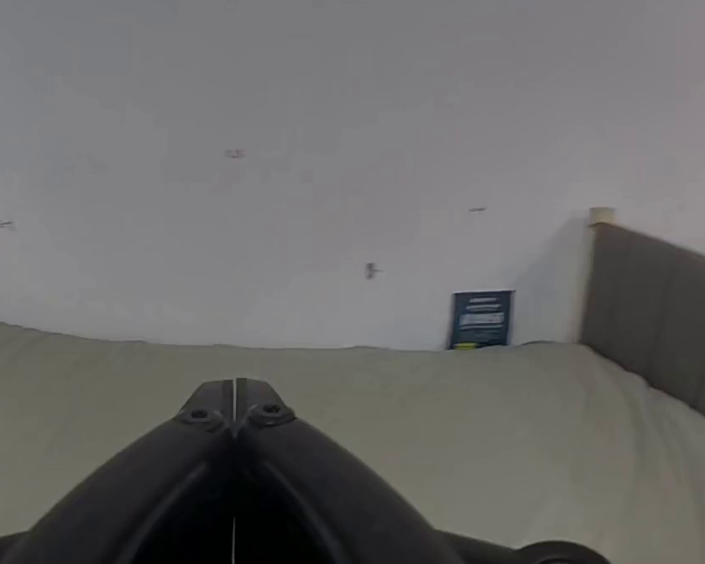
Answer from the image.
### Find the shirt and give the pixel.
not in this picture

### Work out how far the point at 343,359 is from the camera's viewpoint. Use inches. Roughly is fine.
44 inches

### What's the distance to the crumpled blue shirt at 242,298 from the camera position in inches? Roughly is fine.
no crumpled blue shirt in this image

### The bed at 384,420 — depth in inches? Roughly is fine.
35 inches

